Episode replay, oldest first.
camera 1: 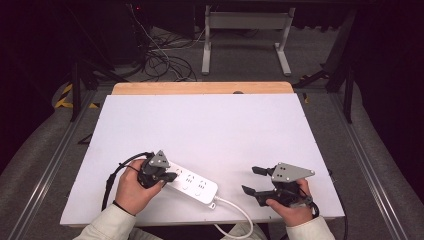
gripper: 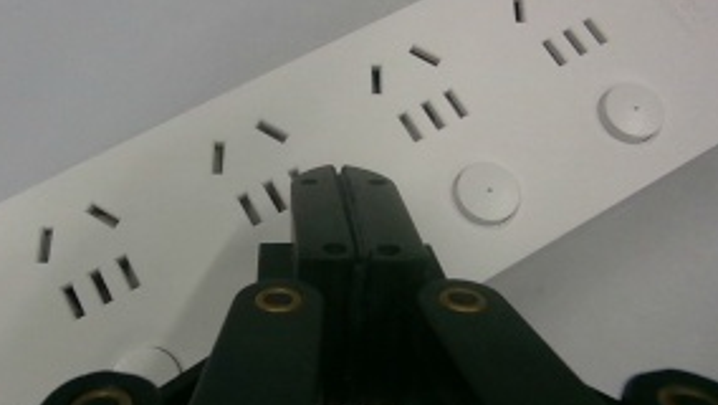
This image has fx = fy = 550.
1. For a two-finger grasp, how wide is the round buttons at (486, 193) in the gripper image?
roughly 0.015 meters
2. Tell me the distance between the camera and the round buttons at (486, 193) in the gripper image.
roughly 0.123 meters
